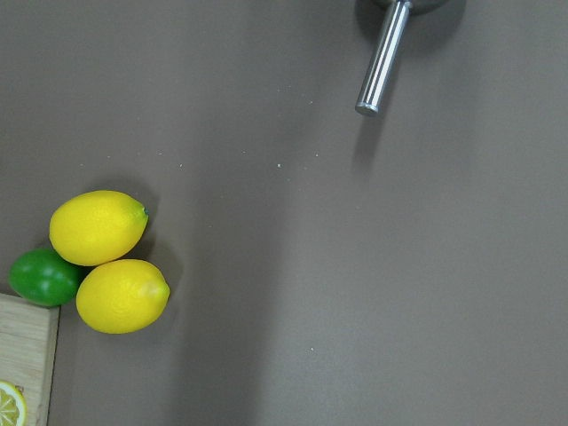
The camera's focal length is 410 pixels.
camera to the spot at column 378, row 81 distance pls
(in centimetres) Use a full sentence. Looking through the camera, the spot at column 378, row 81 is about 32.3 cm away.
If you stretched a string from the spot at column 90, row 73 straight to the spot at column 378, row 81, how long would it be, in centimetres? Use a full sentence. From the spot at column 90, row 73 to the spot at column 378, row 81 it is 29.1 cm.
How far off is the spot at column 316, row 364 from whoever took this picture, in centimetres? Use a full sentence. The spot at column 316, row 364 lies at roughly 38.7 cm from the camera.
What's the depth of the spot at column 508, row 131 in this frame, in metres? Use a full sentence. Relative to the camera, the spot at column 508, row 131 sits at a depth of 0.359 m.
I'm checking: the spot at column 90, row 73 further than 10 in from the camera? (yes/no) Yes.
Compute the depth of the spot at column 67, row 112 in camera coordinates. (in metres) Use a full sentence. The spot at column 67, row 112 has a depth from the camera of 0.422 m.
